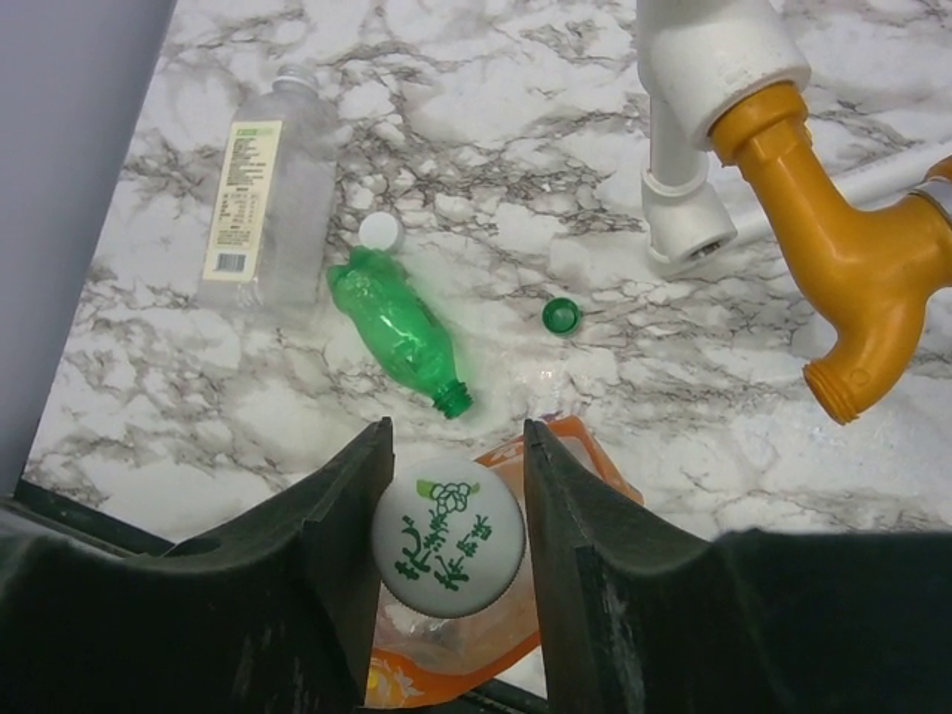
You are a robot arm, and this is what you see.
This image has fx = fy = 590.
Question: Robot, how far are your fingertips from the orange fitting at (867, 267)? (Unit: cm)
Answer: 12.1cm.

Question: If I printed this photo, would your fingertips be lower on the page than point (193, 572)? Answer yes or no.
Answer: No.

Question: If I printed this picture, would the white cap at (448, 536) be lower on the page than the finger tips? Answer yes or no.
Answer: Yes.

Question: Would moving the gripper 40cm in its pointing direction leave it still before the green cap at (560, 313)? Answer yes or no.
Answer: No.

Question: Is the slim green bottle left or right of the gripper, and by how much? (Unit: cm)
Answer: 5.2cm to the left.

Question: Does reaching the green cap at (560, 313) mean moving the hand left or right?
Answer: Right.

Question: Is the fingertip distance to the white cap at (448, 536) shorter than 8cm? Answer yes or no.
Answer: Yes.

